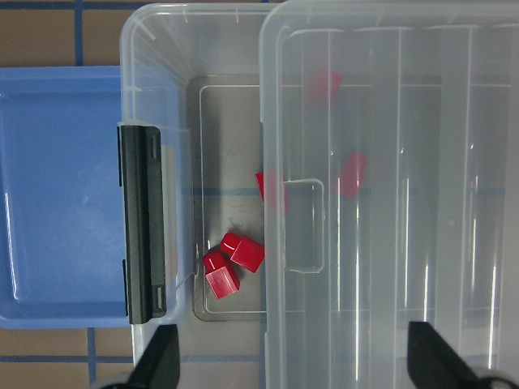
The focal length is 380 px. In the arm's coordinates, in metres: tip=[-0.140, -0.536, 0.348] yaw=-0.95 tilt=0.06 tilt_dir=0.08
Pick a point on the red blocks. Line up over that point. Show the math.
Red blocks: pixel (250, 254)
Where the gripper would land: (265, 223)
Error right in the image ~ -0.020 m
Error up in the image ~ -0.035 m
Image right, in the arm's axes = (cos(yaw), sin(yaw)) = (cos(-0.95), sin(-0.95)) = (0.582, -0.813)
Image up, in the arm's axes = (-sin(yaw), cos(yaw)) = (0.813, 0.582)
Move = error right * image right + error up * image up = -0.020 * (0.582, -0.813) + (-0.035) * (0.813, 0.582) = (-0.040, -0.004) m
Goal = tip + move = (-0.140, -0.536) + (-0.040, -0.004) = (-0.180, -0.540) m
Length of the move = sqrt((-0.040)**2 + (-0.004)**2) = 0.040 m
Lined up before moving (within 0.02 m)? 0.040 >= 0.02, so no
